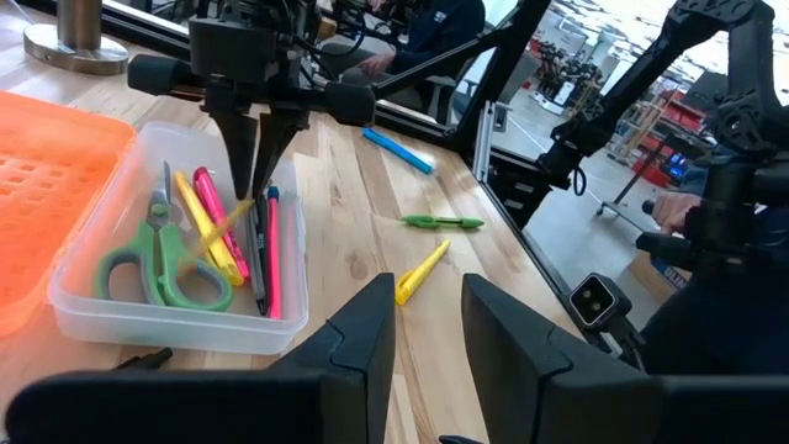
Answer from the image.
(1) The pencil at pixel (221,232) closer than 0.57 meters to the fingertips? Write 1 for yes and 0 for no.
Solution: 1
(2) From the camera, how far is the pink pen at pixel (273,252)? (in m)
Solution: 0.319
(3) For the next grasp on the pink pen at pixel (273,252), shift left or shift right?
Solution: left
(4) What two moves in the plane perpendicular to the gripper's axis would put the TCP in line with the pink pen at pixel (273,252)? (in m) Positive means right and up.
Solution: [-0.110, -0.073]
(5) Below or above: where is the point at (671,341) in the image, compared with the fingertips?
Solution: below
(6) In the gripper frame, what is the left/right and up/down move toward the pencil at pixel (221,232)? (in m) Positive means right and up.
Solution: [-0.145, -0.054]
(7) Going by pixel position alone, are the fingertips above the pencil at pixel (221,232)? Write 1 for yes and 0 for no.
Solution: 0
